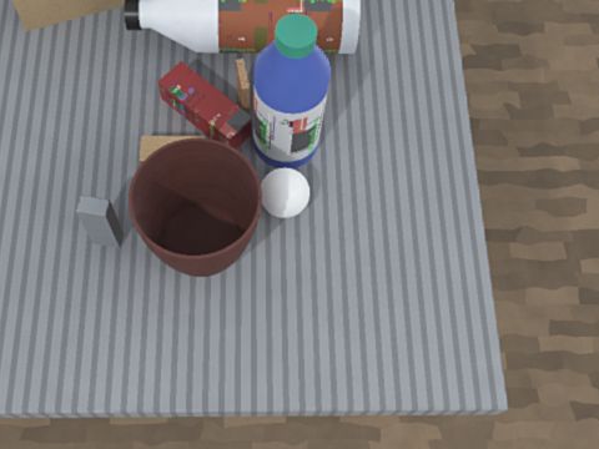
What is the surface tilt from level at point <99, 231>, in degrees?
90
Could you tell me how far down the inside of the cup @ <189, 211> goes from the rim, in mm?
87
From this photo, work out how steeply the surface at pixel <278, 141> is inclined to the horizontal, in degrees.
90
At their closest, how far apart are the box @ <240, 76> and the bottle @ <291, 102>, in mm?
10
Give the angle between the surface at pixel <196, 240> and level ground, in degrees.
0
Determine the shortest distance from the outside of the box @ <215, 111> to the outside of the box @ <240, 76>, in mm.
5
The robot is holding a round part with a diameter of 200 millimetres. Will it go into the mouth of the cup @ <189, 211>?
No.
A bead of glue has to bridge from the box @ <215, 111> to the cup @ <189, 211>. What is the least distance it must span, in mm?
45
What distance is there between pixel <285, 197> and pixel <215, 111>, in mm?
106
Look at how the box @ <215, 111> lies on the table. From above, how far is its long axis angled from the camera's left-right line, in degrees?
41
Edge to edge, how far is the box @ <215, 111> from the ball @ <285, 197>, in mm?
46
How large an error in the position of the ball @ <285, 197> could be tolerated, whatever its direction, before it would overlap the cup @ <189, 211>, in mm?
18
